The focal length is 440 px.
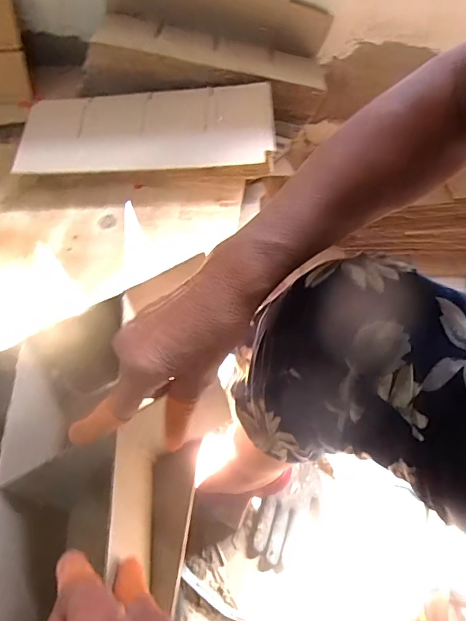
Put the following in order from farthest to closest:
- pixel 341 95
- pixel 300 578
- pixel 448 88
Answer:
pixel 341 95
pixel 300 578
pixel 448 88

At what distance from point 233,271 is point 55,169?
0.440 m

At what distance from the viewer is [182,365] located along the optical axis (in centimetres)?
27.2

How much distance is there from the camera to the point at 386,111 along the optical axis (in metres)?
0.275

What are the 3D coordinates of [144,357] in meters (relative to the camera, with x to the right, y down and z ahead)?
(-0.055, 0.029, 0.268)

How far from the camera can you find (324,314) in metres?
0.298

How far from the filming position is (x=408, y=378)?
0.279 m

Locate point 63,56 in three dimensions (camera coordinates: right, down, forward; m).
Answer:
(-0.294, -0.440, 0.759)

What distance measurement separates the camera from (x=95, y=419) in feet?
0.978

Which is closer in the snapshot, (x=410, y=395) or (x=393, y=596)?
(x=410, y=395)

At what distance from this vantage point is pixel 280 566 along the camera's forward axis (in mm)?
658

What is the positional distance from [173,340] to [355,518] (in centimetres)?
57.8

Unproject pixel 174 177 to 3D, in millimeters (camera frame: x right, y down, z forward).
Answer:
(-80, -183, 605)

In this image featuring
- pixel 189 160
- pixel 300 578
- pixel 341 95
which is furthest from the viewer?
pixel 341 95

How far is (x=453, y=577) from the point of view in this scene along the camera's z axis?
0.670 meters

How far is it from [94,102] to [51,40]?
8.43 inches

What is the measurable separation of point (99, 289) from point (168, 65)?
1.143 ft

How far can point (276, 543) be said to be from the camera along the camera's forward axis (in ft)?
2.179

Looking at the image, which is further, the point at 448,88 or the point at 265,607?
the point at 265,607

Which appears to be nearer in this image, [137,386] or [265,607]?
[137,386]

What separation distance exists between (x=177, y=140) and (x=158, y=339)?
0.423 metres

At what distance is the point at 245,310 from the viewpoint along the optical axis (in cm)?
27.7

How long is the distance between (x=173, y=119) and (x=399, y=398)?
0.517 meters
